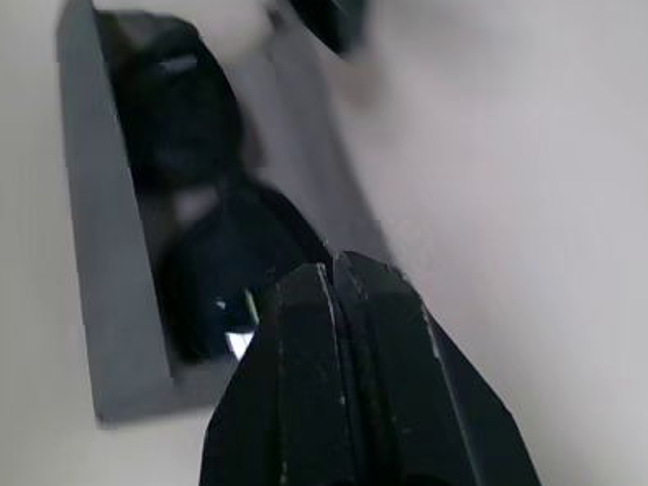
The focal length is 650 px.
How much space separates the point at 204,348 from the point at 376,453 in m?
0.125

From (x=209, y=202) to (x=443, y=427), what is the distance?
0.532 ft

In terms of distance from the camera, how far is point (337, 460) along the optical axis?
0.060 metres

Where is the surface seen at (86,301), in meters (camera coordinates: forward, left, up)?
(0.189, 0.071, -0.017)

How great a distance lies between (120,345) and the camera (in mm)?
176

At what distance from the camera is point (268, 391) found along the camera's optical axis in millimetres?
67

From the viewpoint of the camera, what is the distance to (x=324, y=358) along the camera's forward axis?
7.0 cm

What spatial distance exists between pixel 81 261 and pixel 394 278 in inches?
5.43

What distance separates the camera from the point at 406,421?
0.063 meters

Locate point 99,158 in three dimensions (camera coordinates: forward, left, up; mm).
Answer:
(201, 71, 27)

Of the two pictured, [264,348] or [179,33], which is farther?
[179,33]

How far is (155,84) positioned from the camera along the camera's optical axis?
0.225 metres

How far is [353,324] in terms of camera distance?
77 mm

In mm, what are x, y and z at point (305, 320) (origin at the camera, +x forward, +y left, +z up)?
(75, 2, -9)

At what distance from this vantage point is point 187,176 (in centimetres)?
22.1

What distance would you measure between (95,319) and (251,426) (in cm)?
13.4

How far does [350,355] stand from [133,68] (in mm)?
186

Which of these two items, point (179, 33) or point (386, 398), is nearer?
point (386, 398)

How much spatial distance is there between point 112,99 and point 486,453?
7.07 inches

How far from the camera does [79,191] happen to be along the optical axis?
0.665 ft
